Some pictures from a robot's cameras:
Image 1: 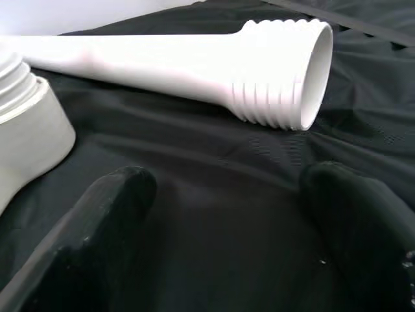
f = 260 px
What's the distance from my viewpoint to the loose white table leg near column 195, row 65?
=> 5.3 in
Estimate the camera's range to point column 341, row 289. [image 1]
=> 2.9 in
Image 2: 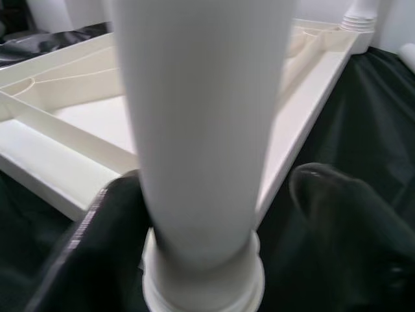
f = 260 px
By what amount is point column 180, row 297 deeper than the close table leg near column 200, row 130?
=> 1.1 in
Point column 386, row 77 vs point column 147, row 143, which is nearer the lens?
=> Point column 147, row 143
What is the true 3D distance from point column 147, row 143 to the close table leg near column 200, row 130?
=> 0.5 in
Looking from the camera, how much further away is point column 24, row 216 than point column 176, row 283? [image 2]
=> 3.0 in
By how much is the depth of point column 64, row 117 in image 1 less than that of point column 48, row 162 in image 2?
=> 1.4 in
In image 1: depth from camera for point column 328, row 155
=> 4.7 in
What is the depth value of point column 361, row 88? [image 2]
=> 12.7 in
